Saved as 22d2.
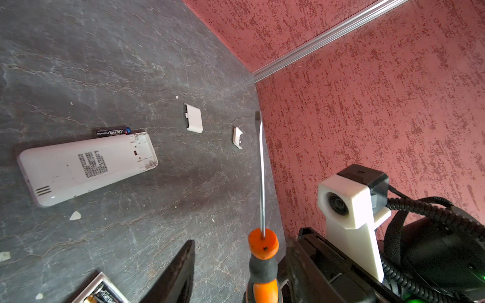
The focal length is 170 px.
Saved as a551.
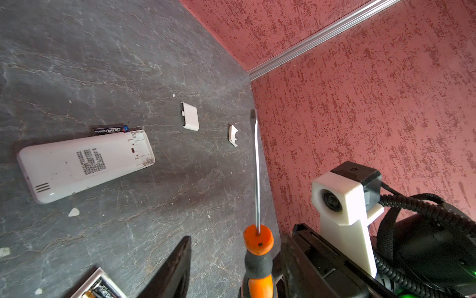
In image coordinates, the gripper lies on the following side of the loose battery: right.
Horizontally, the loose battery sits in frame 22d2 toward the left.
